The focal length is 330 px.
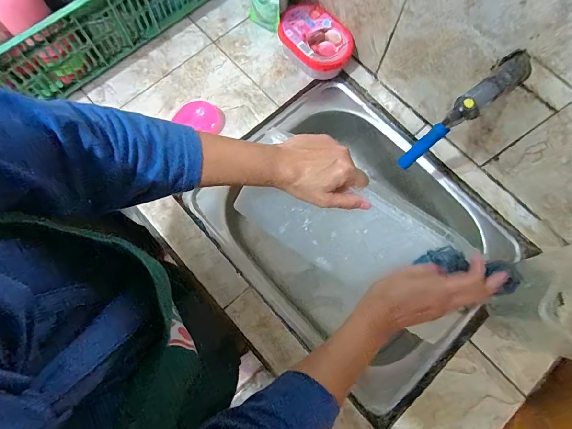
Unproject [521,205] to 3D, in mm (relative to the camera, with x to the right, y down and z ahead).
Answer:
(398, -16, 563)

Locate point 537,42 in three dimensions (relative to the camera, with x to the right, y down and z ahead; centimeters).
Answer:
(29.0, -19.9, 38.5)

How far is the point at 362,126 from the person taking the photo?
668 mm

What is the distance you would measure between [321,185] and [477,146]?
1.075ft

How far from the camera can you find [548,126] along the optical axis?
44.2 centimetres

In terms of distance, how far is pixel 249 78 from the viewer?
63.1cm

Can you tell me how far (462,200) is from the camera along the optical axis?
0.599 meters

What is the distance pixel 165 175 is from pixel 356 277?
0.897 feet

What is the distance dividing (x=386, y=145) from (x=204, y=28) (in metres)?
0.429

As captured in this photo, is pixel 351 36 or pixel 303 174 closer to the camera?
pixel 303 174

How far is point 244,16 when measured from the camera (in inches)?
25.98

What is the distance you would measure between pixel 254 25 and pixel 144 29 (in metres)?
0.209

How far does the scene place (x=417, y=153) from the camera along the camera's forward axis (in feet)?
1.459

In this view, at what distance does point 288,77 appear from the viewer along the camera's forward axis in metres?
0.629

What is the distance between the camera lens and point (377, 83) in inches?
24.77

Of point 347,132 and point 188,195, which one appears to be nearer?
point 188,195

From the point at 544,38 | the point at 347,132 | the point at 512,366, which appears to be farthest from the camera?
the point at 347,132

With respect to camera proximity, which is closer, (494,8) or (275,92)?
(494,8)

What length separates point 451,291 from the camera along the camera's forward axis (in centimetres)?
37.6

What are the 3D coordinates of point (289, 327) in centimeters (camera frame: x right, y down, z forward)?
(0.6, 17.9, 52.7)

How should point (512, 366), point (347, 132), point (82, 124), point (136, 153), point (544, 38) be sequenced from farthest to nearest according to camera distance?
point (347, 132) > point (512, 366) > point (544, 38) > point (136, 153) > point (82, 124)

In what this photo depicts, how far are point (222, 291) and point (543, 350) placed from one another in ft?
1.582

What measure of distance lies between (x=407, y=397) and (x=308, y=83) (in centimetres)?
55.2
